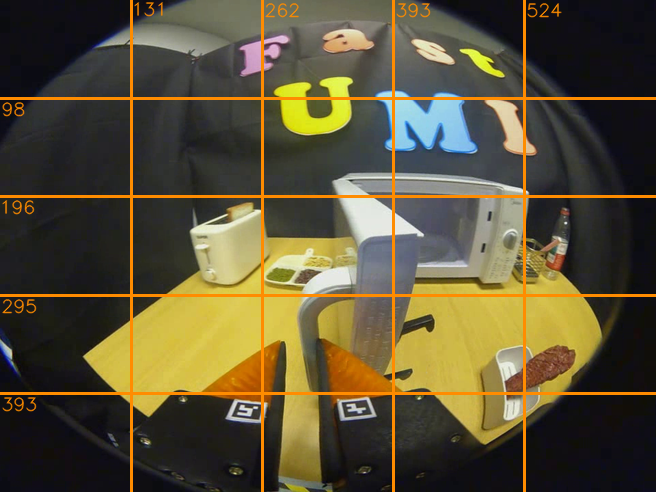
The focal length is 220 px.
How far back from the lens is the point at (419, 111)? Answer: 0.628 m
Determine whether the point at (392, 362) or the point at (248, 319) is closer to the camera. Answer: the point at (392, 362)
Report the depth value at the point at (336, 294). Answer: 0.122 m
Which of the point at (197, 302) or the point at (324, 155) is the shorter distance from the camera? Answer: the point at (197, 302)
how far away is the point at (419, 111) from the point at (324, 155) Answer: 0.427 m
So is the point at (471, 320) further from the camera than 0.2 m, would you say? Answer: yes
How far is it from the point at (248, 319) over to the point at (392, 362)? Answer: 0.271 m
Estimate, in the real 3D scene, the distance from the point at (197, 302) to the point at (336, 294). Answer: 0.446 m
